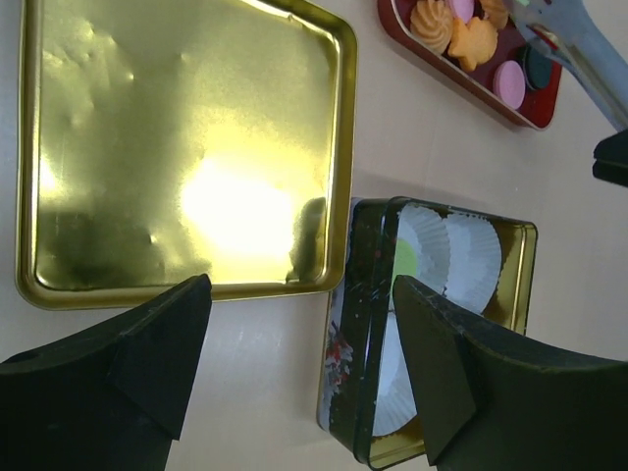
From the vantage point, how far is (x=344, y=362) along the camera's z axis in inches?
9.79

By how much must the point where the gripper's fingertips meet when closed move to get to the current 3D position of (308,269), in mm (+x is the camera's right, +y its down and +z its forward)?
(1, 2, 104)

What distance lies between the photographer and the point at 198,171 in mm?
208

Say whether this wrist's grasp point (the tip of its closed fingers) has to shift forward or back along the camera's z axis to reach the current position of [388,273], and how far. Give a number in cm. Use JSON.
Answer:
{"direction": "forward", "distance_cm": 7.7}

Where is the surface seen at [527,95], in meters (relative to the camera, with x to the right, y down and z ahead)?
(0.210, -0.145, 0.379)

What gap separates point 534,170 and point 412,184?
192 millimetres

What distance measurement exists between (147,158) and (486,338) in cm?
17.6

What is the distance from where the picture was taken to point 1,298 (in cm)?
16.5

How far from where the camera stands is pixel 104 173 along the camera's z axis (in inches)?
7.20

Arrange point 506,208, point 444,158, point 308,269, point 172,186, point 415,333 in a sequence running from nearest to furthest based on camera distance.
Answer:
point 415,333
point 172,186
point 308,269
point 444,158
point 506,208

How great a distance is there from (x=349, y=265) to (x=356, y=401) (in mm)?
85

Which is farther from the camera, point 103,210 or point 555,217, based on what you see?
point 555,217

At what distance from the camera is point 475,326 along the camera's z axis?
9.2cm

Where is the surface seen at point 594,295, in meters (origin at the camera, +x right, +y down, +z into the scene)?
(0.386, 0.076, 0.529)

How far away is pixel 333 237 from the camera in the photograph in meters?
0.259

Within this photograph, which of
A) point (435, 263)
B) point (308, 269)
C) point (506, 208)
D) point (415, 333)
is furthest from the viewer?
point (506, 208)

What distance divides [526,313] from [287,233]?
0.761 ft

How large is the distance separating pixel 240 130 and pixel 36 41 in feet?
0.321

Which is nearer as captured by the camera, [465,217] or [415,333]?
[415,333]

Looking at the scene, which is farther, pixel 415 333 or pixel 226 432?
pixel 226 432

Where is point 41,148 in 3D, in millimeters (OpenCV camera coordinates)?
(-122, -41, 169)

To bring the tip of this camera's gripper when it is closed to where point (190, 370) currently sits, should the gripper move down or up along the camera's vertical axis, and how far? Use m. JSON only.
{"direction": "down", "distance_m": 0.027}

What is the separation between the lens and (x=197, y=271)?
21.2 cm

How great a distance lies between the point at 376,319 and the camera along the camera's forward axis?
0.757 feet

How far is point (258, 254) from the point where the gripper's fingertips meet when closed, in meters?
0.089

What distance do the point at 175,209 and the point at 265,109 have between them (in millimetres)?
80

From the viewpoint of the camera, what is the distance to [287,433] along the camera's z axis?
25.8 centimetres
